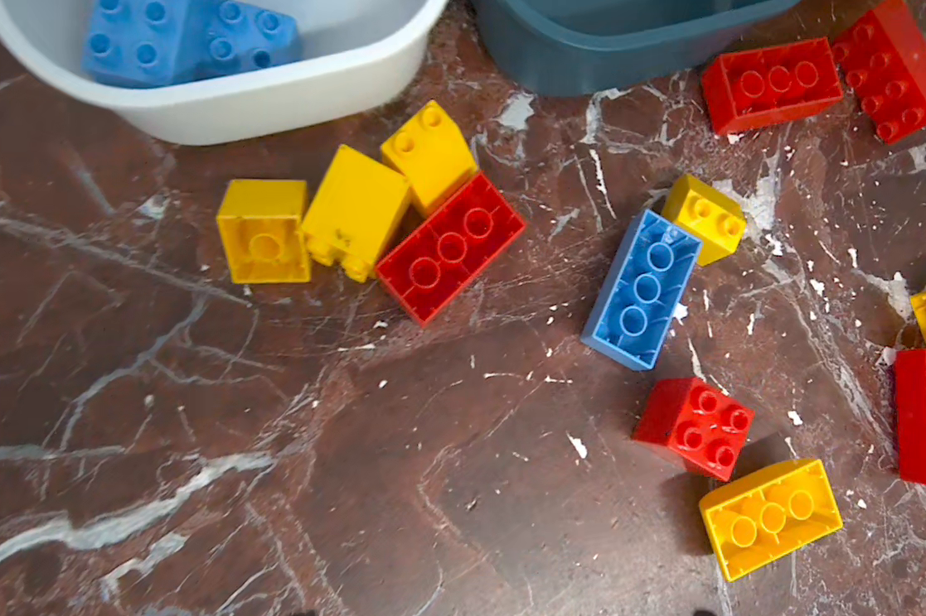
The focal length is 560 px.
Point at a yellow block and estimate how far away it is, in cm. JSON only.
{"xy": [773, 512], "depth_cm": 26.4}
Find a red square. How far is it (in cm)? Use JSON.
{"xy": [695, 422], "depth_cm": 24.0}
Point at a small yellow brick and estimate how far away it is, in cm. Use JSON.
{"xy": [700, 209], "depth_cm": 26.0}
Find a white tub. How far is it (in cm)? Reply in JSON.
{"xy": [369, 5], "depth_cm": 26.6}
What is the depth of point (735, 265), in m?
0.293
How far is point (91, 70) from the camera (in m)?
0.204
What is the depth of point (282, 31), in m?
0.241
